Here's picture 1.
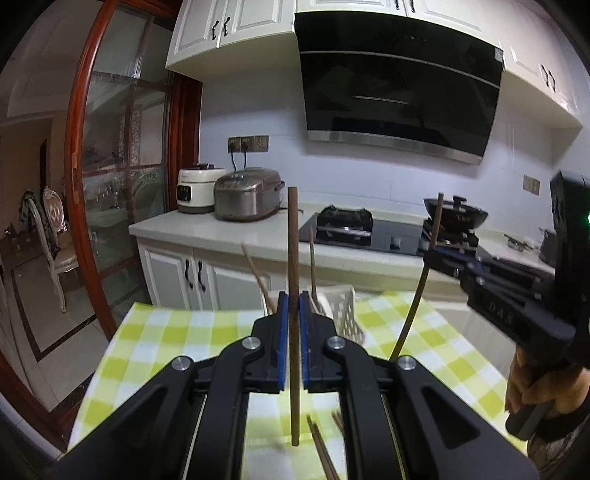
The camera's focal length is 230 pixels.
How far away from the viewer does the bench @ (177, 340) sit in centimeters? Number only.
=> 40.3
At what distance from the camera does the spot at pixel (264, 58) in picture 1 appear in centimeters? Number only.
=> 87.0
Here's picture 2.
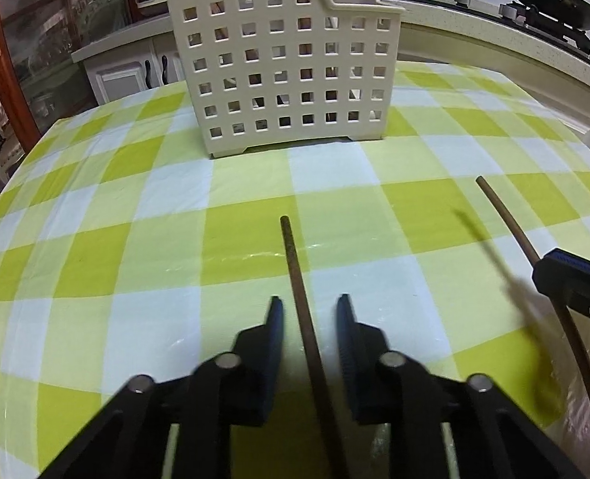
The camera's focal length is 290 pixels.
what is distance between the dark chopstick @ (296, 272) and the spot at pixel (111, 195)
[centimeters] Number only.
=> 17.0
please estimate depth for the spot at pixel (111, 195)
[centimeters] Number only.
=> 20.4
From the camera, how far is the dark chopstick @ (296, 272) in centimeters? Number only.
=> 14.8
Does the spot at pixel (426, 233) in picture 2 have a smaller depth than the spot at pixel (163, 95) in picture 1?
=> yes
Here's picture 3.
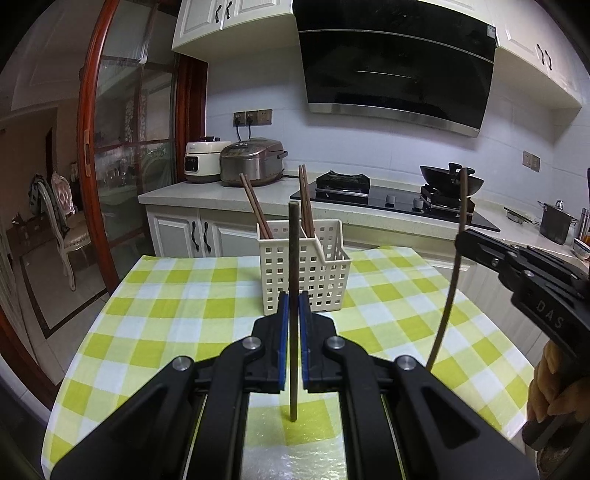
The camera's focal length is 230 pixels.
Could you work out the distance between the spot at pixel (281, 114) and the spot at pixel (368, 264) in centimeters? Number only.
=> 101.4
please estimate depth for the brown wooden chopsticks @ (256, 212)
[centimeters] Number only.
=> 37.4
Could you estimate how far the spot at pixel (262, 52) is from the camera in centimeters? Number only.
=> 100.8
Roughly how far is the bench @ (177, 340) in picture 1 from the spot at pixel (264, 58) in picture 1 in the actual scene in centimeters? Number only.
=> 123.8
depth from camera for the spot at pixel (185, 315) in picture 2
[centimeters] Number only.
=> 13.6
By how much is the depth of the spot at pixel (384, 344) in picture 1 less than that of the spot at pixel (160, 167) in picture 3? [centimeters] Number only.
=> 79.3
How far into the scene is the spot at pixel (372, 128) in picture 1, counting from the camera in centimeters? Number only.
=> 90.0
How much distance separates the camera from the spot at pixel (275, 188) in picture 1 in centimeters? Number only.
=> 100.7
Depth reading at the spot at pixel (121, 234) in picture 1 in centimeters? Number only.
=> 96.5
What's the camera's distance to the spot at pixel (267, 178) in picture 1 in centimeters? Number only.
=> 94.3
